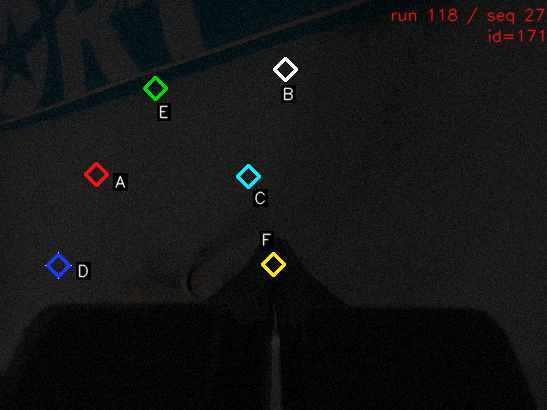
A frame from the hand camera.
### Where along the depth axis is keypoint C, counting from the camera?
0.237m.

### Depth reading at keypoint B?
0.214m.

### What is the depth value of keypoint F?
0.109m.

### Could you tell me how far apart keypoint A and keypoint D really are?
0.119m.

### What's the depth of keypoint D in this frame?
0.343m.

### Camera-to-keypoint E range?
0.256m.

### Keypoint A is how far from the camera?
0.299m.

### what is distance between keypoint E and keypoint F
0.206m.

